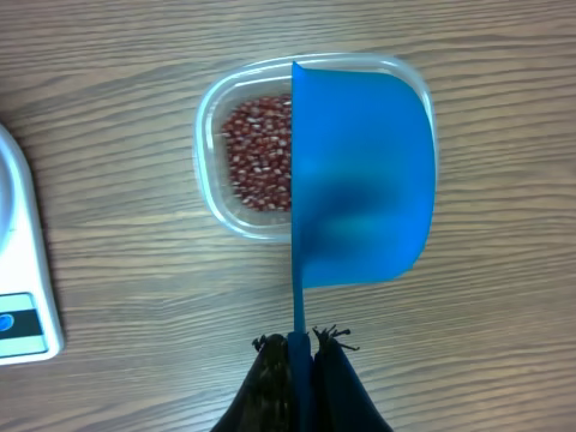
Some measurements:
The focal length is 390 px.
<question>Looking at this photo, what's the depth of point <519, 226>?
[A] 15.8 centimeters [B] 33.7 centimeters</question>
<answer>B</answer>
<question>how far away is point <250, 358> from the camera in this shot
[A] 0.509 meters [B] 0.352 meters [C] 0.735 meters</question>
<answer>B</answer>
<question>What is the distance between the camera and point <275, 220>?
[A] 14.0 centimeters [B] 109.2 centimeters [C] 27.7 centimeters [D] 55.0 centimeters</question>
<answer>C</answer>
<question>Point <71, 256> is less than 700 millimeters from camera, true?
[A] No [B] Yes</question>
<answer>B</answer>
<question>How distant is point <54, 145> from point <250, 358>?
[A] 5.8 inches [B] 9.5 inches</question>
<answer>B</answer>
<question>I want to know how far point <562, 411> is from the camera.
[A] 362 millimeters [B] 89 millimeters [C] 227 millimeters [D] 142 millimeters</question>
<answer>A</answer>
